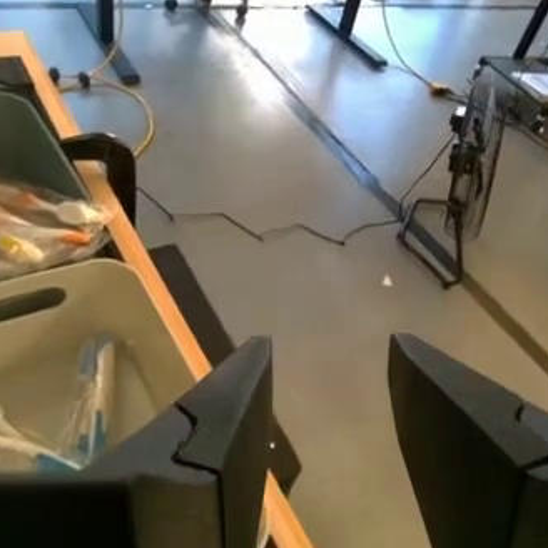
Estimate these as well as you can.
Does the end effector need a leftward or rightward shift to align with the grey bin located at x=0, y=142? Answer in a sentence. Pretty sure it's left.
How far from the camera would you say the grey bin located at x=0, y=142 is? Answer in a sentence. The camera is 437 millimetres from the grey bin located at x=0, y=142.
